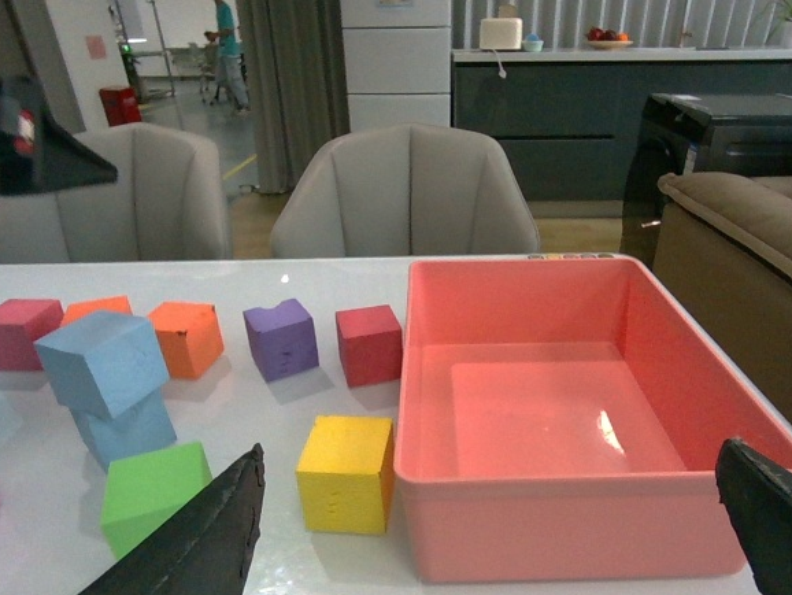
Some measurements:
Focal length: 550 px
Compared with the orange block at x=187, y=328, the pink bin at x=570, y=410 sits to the right in the photo.
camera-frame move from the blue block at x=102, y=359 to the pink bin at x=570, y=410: 38.2 cm right, 5.5 cm down and 12.4 cm forward
